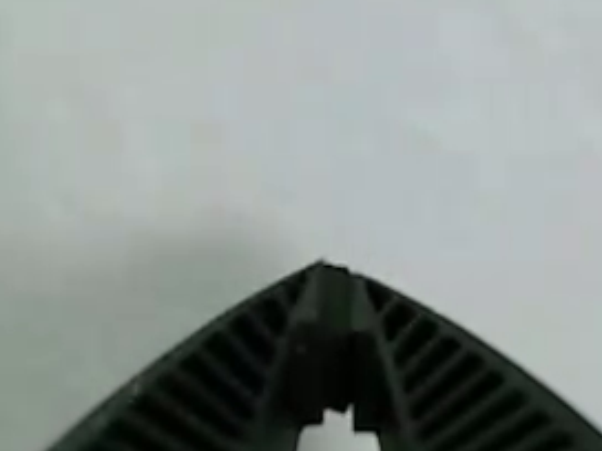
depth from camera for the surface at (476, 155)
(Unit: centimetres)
14.5 cm
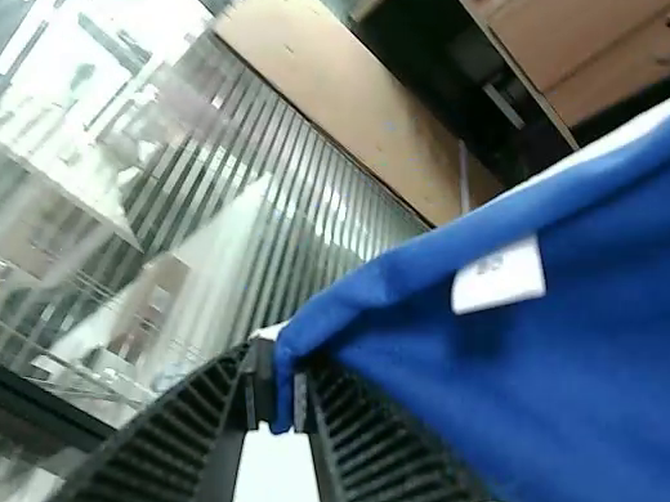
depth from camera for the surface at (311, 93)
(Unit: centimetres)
131.6 cm
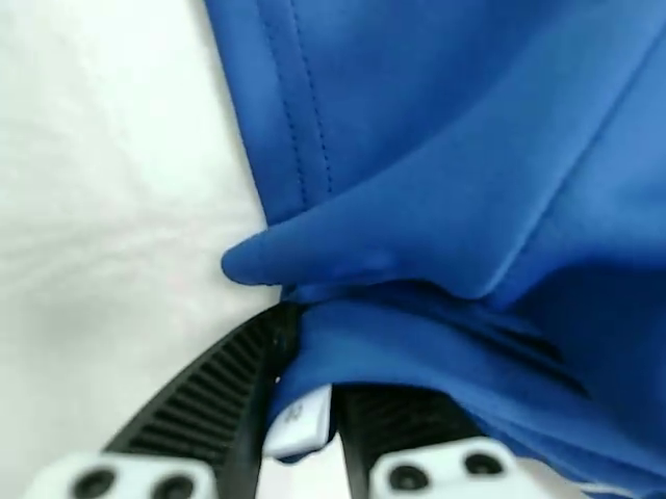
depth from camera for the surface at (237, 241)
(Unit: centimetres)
11.8 cm
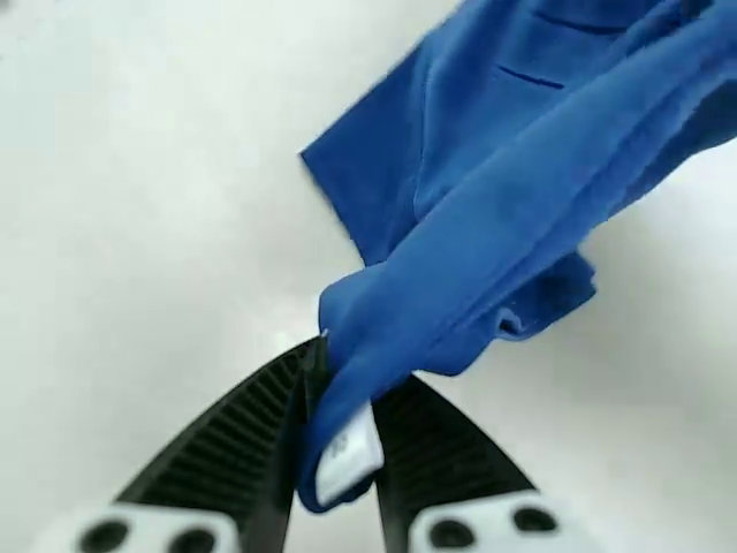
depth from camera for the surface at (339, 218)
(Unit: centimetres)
30.8 cm
